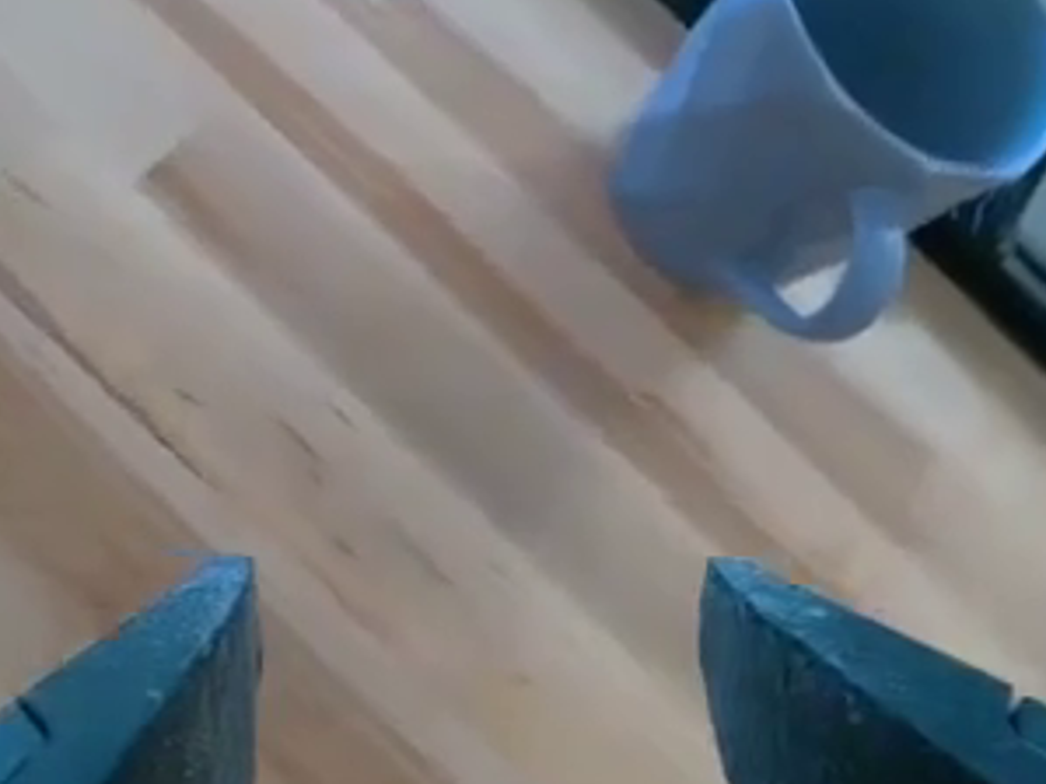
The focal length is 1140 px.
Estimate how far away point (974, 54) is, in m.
0.308
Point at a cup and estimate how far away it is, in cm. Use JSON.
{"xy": [942, 89], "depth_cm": 31.6}
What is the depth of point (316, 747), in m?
0.273
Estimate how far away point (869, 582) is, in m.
0.338
